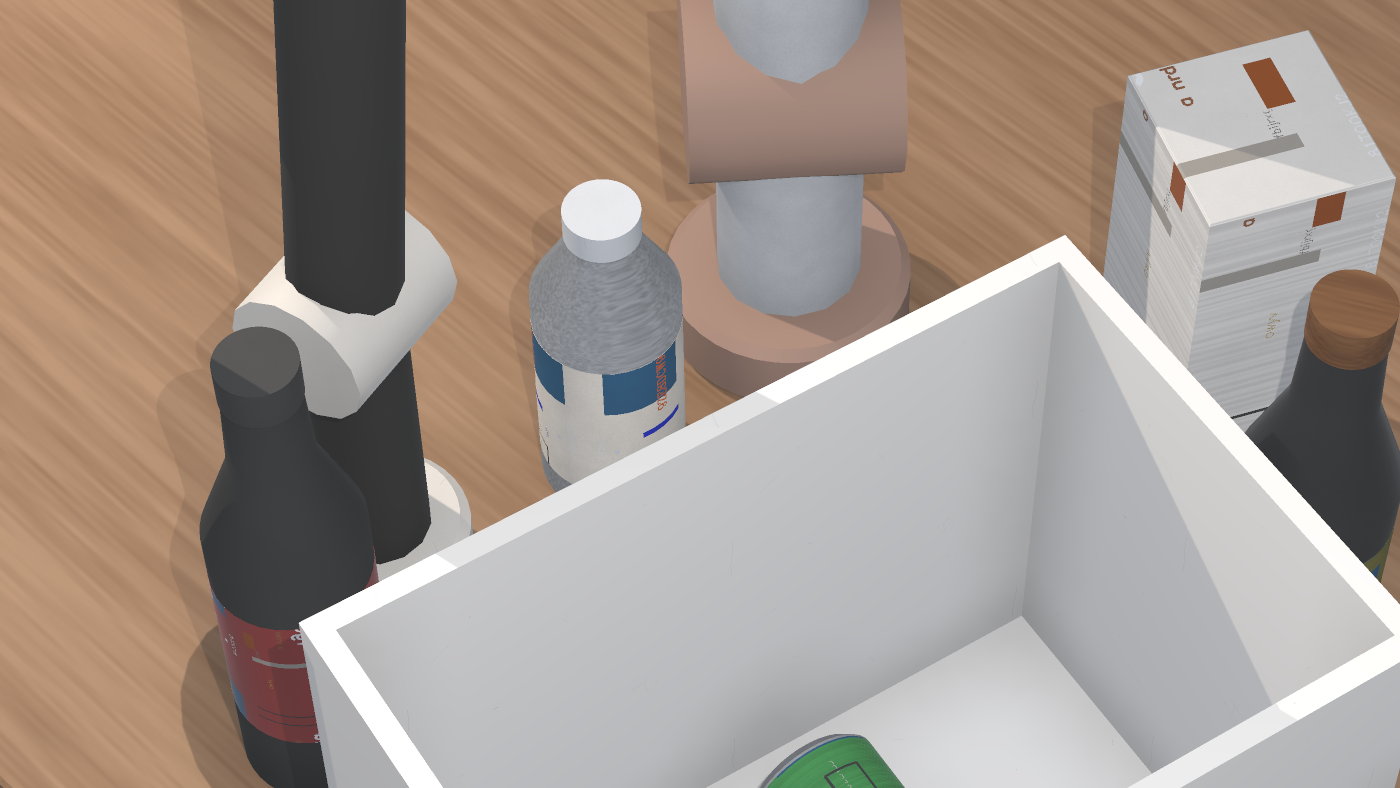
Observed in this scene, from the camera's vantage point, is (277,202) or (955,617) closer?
(955,617)

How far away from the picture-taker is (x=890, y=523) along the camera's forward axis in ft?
4.226

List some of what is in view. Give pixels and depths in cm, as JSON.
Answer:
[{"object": "bottle", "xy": [277, 548], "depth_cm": 123.4}]

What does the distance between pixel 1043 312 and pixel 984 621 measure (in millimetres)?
182

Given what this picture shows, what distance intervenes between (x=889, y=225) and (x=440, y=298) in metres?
0.261

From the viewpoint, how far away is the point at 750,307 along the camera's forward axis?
57.19 inches

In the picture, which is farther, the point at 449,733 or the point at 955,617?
the point at 955,617

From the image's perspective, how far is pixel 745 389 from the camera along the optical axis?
4.789 feet

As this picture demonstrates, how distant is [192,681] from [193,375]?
0.497 ft

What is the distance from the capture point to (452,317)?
58.91 inches

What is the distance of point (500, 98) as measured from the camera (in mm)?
1572

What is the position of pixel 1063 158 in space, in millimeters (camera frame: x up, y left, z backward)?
(102, -158, -1546)

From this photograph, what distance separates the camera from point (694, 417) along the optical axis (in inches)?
57.59

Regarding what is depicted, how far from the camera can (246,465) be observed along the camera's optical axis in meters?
1.212

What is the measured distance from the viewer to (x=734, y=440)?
1190 mm

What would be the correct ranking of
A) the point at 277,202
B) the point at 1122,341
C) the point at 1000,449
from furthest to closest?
the point at 277,202
the point at 1000,449
the point at 1122,341

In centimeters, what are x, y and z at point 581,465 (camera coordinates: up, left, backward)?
(-2.8, 4.7, -141.0)

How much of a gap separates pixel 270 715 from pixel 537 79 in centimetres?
38.0
